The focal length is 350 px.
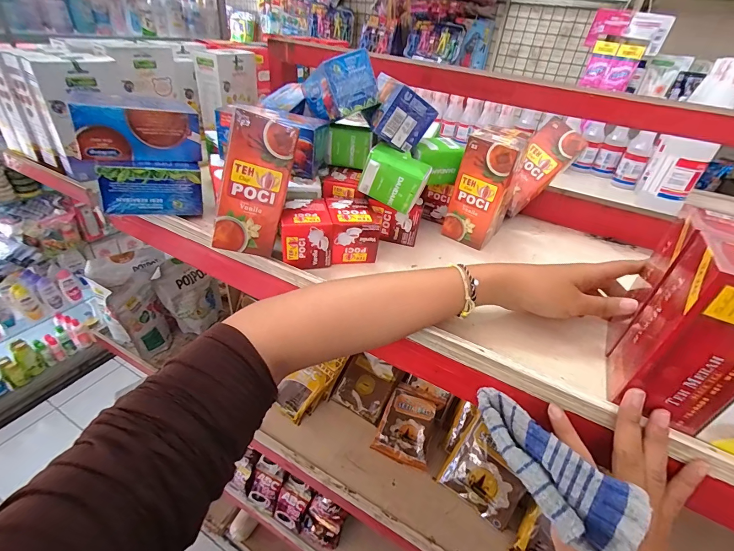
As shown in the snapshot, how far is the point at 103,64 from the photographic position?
20.43 inches

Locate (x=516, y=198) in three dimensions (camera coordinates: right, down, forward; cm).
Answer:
(23.3, -12.0, 55.0)

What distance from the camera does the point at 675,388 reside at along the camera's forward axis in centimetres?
25.7

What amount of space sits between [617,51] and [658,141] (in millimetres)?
740

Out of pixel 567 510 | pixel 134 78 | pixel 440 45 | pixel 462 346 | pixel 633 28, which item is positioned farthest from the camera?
pixel 440 45

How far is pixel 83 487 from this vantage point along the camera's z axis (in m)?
0.18

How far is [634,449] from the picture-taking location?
10.41 inches

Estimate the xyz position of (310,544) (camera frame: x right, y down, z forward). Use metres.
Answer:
(-0.136, 0.642, 0.843)

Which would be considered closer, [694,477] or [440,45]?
[694,477]

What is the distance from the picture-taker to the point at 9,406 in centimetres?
168.0

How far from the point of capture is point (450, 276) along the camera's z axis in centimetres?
31.4

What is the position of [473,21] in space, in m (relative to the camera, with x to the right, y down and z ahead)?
(0.500, -1.196, 1.665)

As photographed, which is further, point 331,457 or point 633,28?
point 633,28

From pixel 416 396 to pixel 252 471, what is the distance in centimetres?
49.0

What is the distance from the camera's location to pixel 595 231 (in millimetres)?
562

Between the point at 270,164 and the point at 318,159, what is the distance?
0.308 feet

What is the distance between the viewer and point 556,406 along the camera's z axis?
299 millimetres

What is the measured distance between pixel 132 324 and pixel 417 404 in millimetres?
601

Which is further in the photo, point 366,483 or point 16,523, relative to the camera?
point 366,483

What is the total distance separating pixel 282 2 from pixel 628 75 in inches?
72.41

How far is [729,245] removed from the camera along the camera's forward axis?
0.24 metres

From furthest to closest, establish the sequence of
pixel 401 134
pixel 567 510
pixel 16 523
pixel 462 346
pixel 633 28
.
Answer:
pixel 633 28 > pixel 401 134 > pixel 462 346 > pixel 567 510 > pixel 16 523

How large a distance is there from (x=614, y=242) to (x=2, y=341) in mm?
2327
